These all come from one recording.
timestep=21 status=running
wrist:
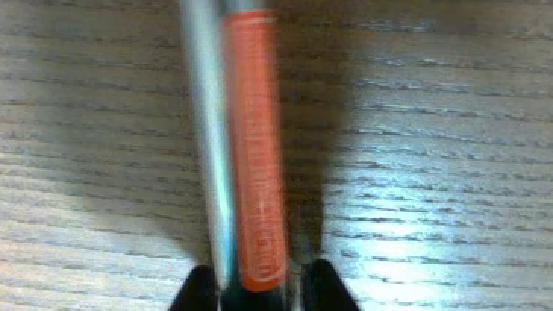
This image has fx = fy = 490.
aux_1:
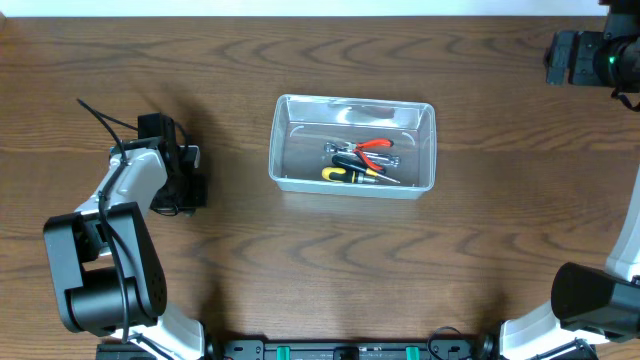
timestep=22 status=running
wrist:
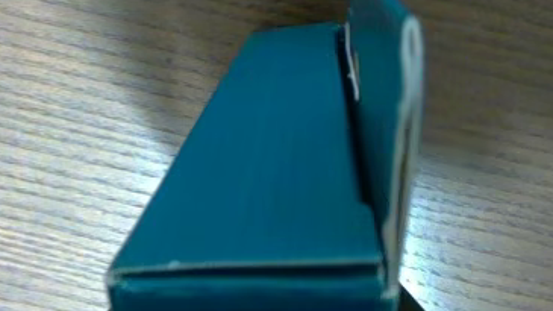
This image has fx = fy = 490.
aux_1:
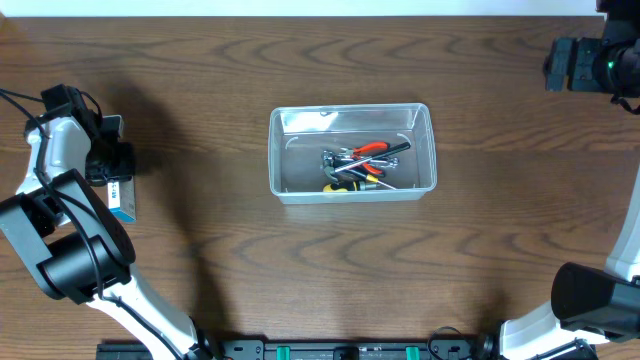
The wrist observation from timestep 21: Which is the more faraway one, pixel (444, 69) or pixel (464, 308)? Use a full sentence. Between pixel (444, 69) and pixel (464, 308), the greater distance from the camera belongs to pixel (464, 308).
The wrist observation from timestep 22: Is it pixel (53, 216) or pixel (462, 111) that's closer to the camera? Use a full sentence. Between pixel (53, 216) and pixel (462, 111), the one closer to the camera is pixel (462, 111).
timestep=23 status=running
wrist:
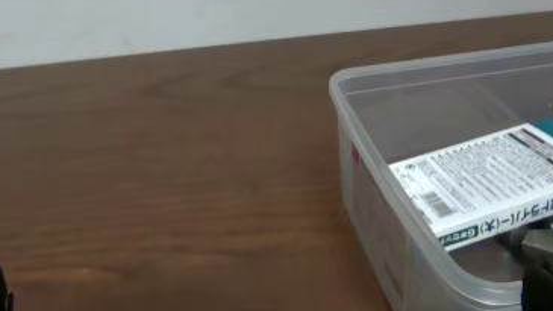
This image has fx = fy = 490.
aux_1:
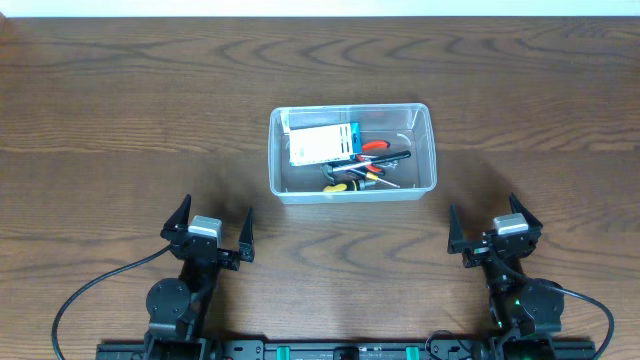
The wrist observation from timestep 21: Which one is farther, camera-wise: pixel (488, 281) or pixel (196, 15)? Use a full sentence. Checking pixel (488, 281) against pixel (196, 15), the farther from the camera turns out to be pixel (488, 281).
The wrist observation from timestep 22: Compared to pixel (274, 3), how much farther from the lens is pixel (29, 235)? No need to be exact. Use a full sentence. The distance from the camera to pixel (29, 235) minus the distance to pixel (274, 3) comes out to 3 cm.
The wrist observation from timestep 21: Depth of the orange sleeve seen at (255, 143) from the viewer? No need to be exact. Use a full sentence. The orange sleeve seen at (255, 143) appears at a camera distance of 9 cm.
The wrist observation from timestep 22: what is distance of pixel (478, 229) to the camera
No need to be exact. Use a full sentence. Seen from the camera, pixel (478, 229) lies at a depth of 12 cm.
